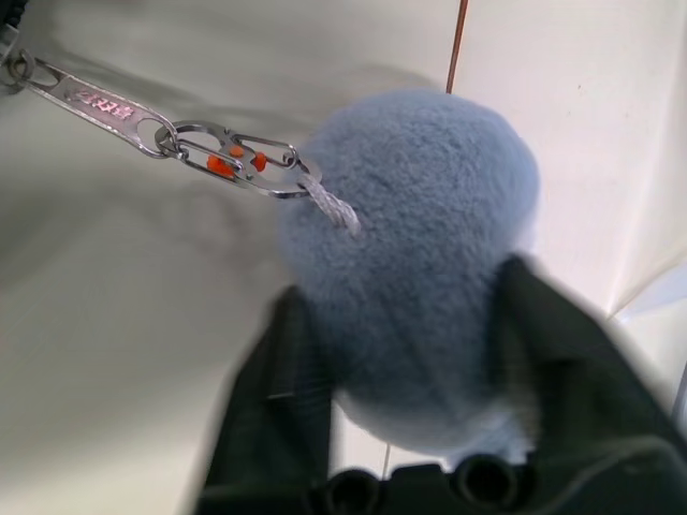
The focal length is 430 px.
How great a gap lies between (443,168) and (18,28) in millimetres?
79

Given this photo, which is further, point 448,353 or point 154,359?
point 154,359

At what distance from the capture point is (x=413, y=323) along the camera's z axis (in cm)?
7.8

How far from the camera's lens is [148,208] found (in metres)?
0.093

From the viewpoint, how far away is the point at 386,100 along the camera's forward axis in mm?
93

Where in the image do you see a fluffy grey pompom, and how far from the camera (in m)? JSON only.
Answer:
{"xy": [412, 259], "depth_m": 0.078}

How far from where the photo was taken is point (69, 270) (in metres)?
0.089

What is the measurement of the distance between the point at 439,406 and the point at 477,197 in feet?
0.133

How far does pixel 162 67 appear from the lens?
8.6 centimetres

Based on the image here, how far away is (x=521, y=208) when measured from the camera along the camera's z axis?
84mm

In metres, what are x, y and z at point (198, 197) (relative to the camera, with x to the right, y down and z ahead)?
(-0.031, -0.014, 0.095)

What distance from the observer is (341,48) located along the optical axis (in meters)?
0.103

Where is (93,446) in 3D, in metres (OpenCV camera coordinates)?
(-0.061, 0.047, 0.104)

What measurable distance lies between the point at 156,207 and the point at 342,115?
0.152 ft

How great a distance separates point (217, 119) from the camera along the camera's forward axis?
0.308 ft

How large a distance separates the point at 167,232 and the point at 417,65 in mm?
85

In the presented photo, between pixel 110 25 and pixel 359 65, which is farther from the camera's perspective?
pixel 359 65
